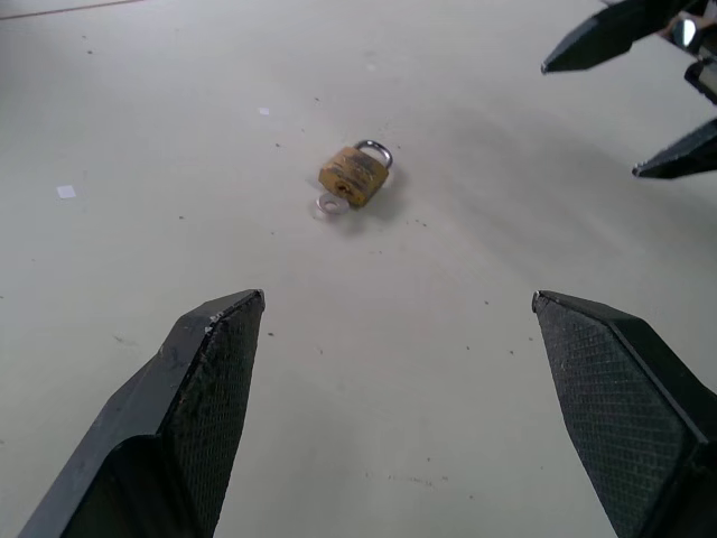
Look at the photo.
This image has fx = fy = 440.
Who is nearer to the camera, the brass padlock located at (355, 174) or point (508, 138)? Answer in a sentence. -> Depth-wise, of the brass padlock located at (355, 174) and point (508, 138), the nearer is the brass padlock located at (355, 174).
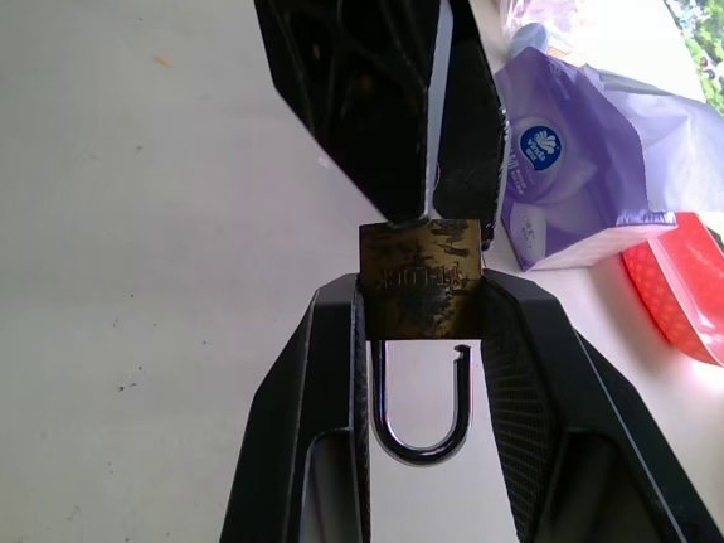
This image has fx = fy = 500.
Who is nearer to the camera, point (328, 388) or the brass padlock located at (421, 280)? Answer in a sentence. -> Depth-wise, of point (328, 388) and the brass padlock located at (421, 280), the nearer is point (328, 388).
